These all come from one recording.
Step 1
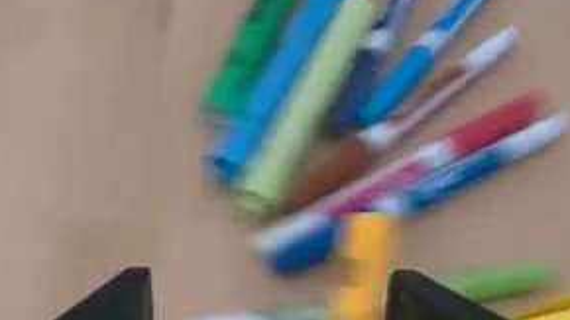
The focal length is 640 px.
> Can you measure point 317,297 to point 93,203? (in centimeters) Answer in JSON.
{"result_cm": 10.8}
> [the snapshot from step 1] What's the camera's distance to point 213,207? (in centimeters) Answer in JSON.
{"result_cm": 27.3}
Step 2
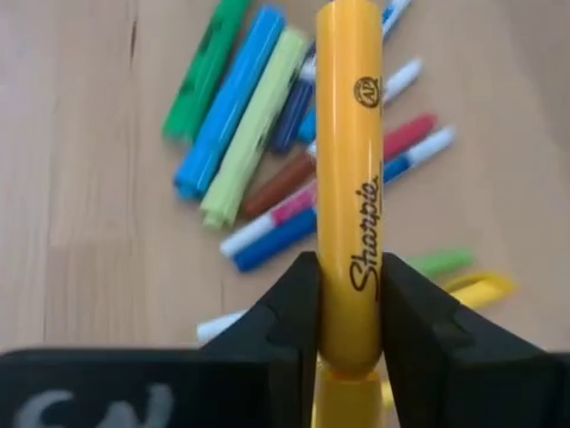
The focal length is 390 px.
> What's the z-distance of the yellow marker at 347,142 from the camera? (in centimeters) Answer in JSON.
{"result_cm": 9.5}
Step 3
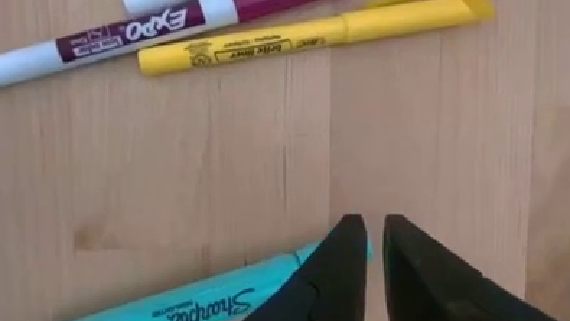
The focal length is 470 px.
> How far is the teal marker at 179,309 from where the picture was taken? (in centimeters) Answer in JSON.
{"result_cm": 16.1}
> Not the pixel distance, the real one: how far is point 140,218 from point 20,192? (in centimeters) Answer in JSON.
{"result_cm": 3.9}
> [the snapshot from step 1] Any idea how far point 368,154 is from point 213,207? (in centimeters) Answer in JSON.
{"result_cm": 7.0}
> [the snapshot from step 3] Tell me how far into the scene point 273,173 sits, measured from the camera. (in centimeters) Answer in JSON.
{"result_cm": 18.1}
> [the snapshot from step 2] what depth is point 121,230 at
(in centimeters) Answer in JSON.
{"result_cm": 20.2}
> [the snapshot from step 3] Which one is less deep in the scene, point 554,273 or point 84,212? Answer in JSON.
{"result": "point 84,212"}
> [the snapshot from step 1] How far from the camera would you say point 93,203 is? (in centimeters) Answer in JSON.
{"result_cm": 27.7}
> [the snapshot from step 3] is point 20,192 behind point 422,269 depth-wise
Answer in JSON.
{"result": true}
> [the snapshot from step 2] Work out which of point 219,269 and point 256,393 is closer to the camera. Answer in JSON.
{"result": "point 256,393"}
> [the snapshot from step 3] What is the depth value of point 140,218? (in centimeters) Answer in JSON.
{"result_cm": 17.3}
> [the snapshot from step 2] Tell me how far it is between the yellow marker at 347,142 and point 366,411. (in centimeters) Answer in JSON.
{"result_cm": 6.6}
